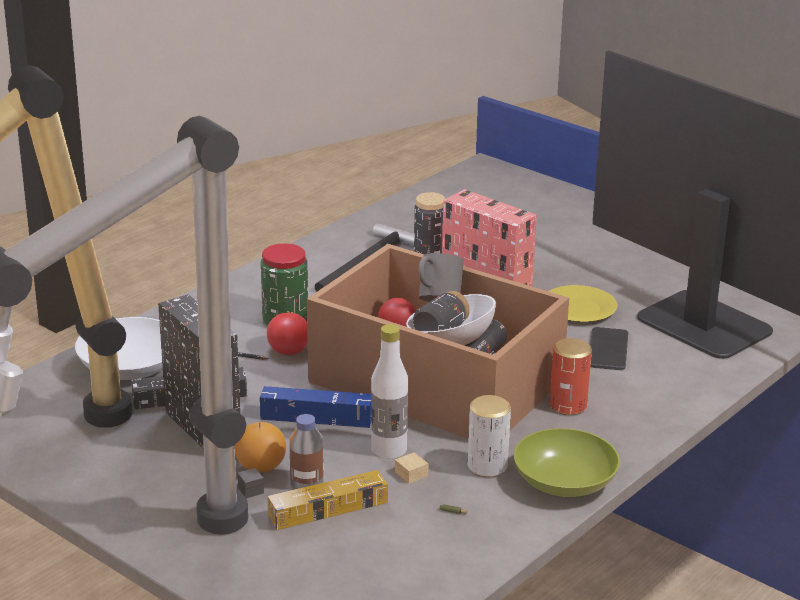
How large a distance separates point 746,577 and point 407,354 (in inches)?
54.87

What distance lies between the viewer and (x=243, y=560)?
2.40m

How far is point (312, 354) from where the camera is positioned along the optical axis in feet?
9.27

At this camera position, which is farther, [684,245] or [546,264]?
[546,264]

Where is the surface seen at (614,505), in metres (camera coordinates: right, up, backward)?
(0.347, -0.332, -2.573)

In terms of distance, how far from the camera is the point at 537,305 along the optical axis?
2.82 meters

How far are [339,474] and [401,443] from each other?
11.9 cm

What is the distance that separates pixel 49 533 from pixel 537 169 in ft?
4.76

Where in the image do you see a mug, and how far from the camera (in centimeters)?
(439,275), 282.9 centimeters

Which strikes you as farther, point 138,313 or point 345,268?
point 138,313

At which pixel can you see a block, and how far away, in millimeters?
[411, 467], 2584 millimeters

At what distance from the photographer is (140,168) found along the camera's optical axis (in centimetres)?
214.4

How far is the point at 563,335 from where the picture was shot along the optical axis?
281.9 cm

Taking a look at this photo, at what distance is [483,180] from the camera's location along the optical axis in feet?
11.96

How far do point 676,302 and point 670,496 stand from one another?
2.661 ft

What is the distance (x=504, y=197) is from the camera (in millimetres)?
3564

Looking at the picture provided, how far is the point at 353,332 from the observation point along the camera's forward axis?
9.025 ft

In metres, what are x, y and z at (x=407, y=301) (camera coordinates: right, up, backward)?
(0.014, -0.003, -2.881)

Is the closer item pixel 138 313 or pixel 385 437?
pixel 385 437
